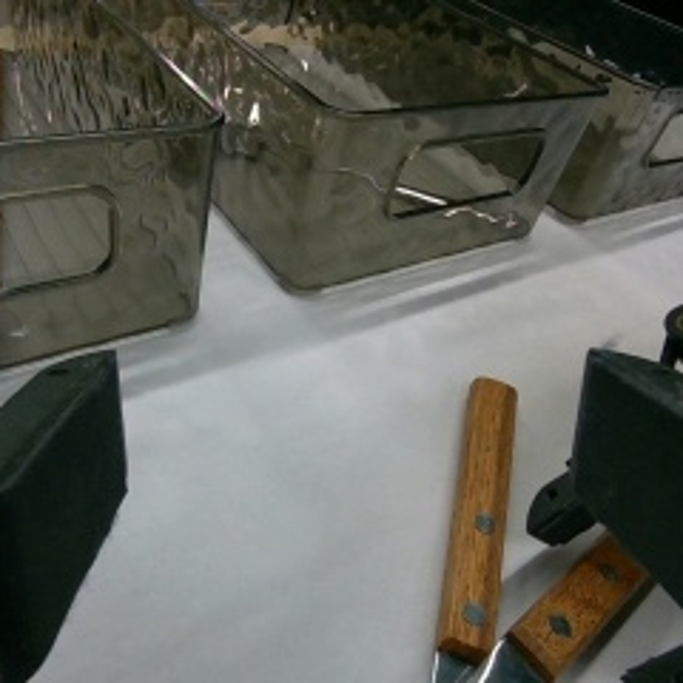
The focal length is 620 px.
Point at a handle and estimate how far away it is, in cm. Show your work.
Position in the image: (479, 513)
Edge pixels: (453, 517), (504, 523)
Size in the image = √((504 − 453)² + (523 − 517)²) = 51 px
Physical size ≈ 1.5 cm
Depth = focal length × physical size / size in the image = 620 × 1.5 / 51 = 18.2 cm
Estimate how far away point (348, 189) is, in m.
0.22
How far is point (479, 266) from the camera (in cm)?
29.0
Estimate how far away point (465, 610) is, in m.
0.15
